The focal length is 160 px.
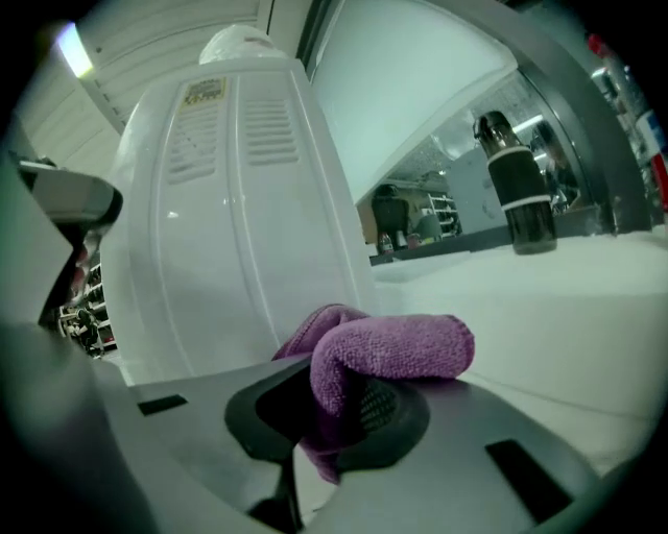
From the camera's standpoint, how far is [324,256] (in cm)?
13.7

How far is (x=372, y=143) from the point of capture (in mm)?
581

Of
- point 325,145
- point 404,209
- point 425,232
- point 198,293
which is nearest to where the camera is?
point 198,293

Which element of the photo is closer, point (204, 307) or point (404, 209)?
point (204, 307)

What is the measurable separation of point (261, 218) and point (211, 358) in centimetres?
12.4

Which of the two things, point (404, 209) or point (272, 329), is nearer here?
point (272, 329)

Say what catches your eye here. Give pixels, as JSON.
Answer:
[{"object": "cloth", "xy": [390, 349]}]

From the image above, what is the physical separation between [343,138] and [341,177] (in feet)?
2.911

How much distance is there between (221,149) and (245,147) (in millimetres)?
24

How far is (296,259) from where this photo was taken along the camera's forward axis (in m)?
0.129

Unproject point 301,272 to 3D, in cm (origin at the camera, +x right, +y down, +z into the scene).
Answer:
(-2.8, 0.0, 12.9)

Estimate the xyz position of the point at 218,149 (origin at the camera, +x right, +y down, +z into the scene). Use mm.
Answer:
(-112, -119, 109)

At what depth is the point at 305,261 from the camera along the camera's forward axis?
0.131 m

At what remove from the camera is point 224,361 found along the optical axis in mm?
108

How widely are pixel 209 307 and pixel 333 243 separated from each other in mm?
116

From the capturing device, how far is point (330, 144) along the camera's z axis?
0.148m

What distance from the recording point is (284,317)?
0.403 ft

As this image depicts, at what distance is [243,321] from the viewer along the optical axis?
0.366ft
